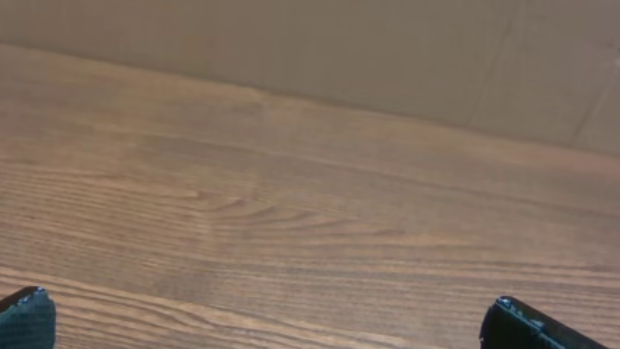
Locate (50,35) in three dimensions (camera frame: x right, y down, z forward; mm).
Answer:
(-361, -194, 594)

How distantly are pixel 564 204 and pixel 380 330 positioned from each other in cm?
31.2

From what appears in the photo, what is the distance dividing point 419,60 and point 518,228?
248 millimetres

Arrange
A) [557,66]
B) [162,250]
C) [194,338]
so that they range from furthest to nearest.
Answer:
[557,66] > [162,250] > [194,338]

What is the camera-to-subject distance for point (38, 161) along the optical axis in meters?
0.392

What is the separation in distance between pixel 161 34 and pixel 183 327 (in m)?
0.433

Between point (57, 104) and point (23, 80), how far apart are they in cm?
7.9

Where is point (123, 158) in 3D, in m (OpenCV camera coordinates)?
(-0.178, -0.015, 0.420)

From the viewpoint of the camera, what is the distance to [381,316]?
1.072ft

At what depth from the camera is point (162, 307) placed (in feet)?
0.956

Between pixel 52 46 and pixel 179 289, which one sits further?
pixel 52 46

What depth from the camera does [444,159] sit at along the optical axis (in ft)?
1.804

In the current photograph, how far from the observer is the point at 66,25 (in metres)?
0.585

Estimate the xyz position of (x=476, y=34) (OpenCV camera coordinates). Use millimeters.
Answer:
(206, -174, 571)

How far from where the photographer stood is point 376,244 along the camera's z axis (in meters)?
0.391

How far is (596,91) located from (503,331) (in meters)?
0.627

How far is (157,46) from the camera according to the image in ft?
1.958

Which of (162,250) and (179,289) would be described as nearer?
(179,289)

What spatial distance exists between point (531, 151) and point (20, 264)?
1.937 ft

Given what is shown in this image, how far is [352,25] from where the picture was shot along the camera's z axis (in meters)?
0.571

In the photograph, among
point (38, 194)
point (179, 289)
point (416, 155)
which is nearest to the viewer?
point (179, 289)

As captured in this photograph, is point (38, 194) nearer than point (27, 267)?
No

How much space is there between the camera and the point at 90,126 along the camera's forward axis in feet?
1.496
